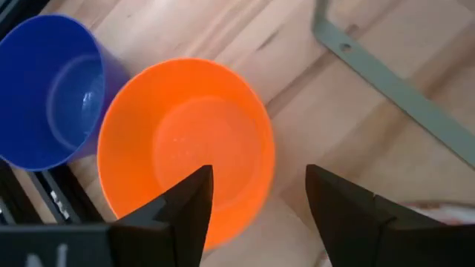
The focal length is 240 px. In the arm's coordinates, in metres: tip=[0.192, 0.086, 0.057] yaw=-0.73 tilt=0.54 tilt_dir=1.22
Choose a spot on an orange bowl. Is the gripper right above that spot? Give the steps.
Orange bowl: at (185, 148)
Going straight down, the gripper lands at: (273, 176)
Error right in the picture ≈ -0.067 m
Error up in the picture ≈ 0.021 m
Picture right, in the arm's axes = (cos(yaw), sin(yaw)) = (cos(-0.73), sin(-0.73)) = (0.745, -0.667)
Picture up, in the arm's axes = (-sin(yaw), cos(yaw)) = (0.667, 0.745)
Move = error right · picture right + error up · picture up = -0.067 · (0.745, -0.667) + 0.021 · (0.667, 0.745) = (-0.036, 0.060) m
New position = tip + move = (0.192, 0.086) + (-0.036, 0.060) = (0.156, 0.146) m
Length of the move = √((-0.036)² + 0.060²) = 0.070 m
Lined up (within 0.02 m)? 0.070 ≥ 0.02, so no
